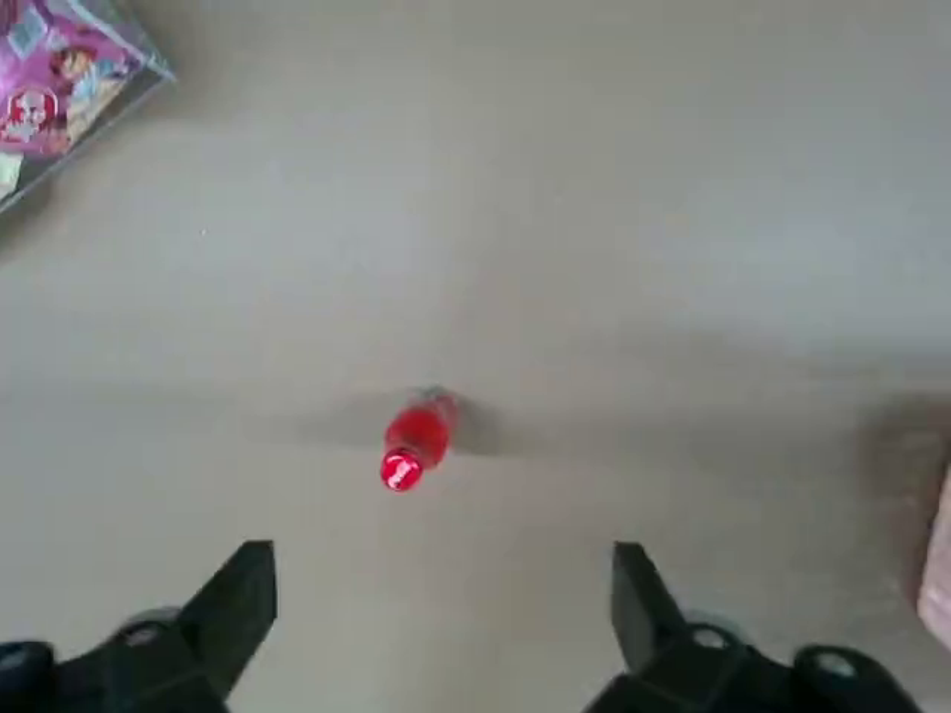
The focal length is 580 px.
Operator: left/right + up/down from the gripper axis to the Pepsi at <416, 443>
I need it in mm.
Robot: Move 42 mm left and 43 mm down.
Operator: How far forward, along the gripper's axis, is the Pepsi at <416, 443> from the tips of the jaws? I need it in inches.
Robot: 10.7 in from the fingertips.
